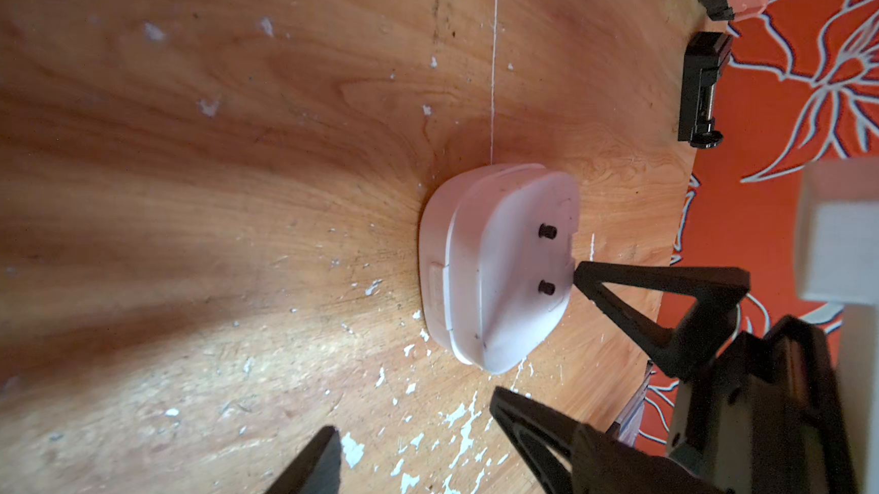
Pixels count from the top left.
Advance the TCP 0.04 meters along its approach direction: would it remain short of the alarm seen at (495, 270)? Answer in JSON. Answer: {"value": true}
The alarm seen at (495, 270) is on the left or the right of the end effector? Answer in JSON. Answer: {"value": "right"}
